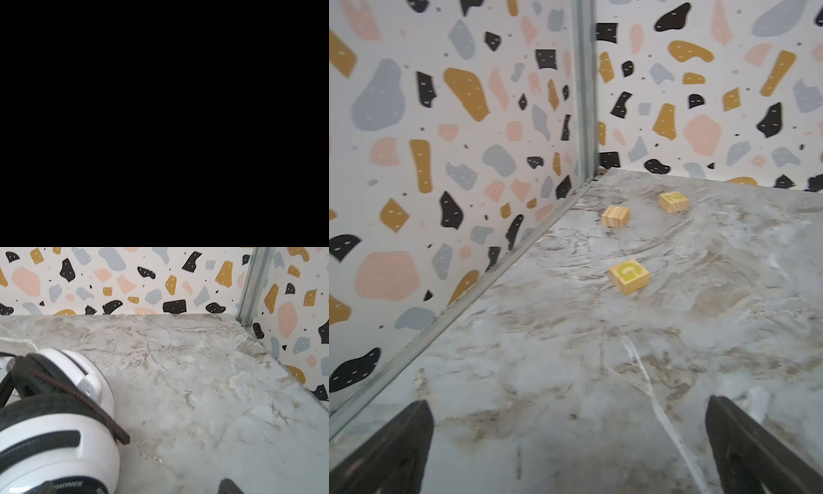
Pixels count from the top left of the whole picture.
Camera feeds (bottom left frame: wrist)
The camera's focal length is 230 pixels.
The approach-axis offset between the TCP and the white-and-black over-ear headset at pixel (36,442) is 2.7 centimetres.
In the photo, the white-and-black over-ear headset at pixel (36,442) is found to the left of the gripper.
